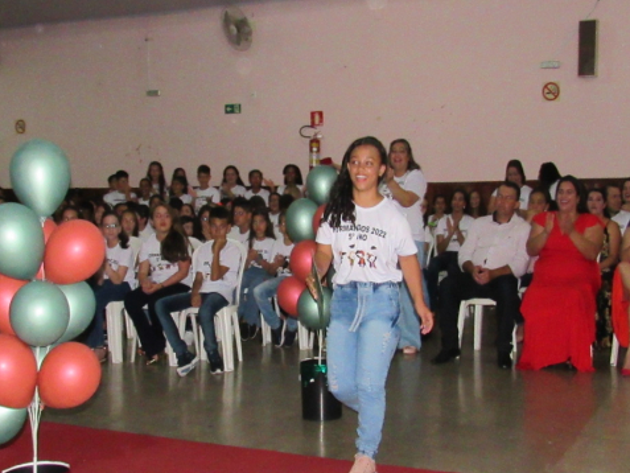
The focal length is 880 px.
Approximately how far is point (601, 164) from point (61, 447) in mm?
7024

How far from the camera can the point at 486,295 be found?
6569 mm

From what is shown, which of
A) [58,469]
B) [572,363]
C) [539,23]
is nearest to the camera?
[58,469]

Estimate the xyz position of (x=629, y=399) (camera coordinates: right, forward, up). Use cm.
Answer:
(179, 500, -93)

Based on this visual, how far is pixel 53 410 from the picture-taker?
5055mm

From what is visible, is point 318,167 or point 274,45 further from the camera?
point 274,45

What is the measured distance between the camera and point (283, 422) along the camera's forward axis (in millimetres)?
4622

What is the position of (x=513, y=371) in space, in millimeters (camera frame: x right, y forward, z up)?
(1324, 5869, -906)

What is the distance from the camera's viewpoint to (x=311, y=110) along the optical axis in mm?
10919

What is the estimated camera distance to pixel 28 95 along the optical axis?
12868 mm

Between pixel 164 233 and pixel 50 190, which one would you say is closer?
pixel 50 190

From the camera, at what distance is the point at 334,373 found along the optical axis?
364cm

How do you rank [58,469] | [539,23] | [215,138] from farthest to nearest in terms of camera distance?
[215,138] > [539,23] > [58,469]

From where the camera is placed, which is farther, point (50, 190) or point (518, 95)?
point (518, 95)

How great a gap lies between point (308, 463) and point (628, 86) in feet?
22.5

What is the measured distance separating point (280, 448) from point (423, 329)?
1120 millimetres

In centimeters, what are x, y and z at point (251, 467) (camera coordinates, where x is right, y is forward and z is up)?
(-28, 383, -101)

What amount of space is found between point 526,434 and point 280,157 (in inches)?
286

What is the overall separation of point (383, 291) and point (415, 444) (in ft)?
3.28

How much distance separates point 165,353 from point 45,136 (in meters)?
7.02

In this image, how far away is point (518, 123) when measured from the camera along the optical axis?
9.86 meters

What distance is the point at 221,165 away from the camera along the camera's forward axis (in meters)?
11.5

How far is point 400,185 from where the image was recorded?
6049 mm
